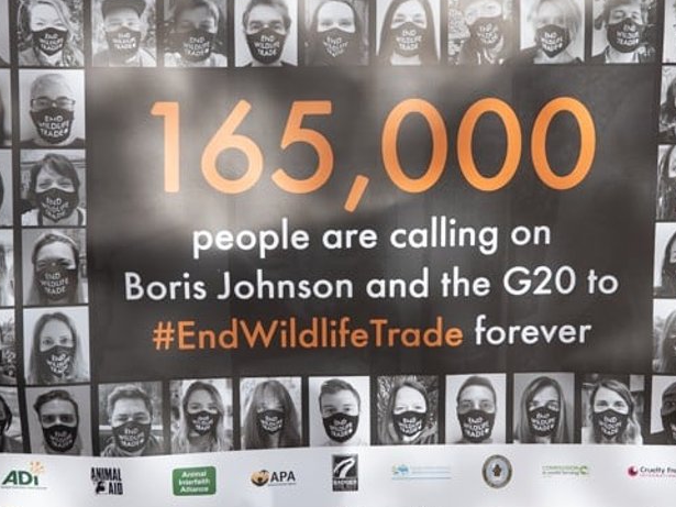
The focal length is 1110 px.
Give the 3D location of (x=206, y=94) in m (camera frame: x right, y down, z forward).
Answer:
(-0.32, -0.39, 2.71)

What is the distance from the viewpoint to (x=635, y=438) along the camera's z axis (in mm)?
2775

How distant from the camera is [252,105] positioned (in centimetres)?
271

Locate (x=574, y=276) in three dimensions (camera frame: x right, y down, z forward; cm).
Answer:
(58, 6, 273)

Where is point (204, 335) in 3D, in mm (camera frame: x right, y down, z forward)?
(-327, 202, 2765)

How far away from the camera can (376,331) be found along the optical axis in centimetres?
277

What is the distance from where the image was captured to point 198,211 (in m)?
2.73

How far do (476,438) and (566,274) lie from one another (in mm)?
469

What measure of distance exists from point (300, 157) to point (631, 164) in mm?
809

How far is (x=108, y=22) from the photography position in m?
2.68

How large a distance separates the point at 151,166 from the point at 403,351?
0.77 m

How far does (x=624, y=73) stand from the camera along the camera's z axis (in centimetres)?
268

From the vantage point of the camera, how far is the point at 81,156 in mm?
2710

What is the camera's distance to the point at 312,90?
8.89 ft

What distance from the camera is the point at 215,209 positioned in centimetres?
273

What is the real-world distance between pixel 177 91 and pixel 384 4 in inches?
21.5

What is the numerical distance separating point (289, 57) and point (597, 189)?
2.68 ft

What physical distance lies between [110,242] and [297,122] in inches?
21.3
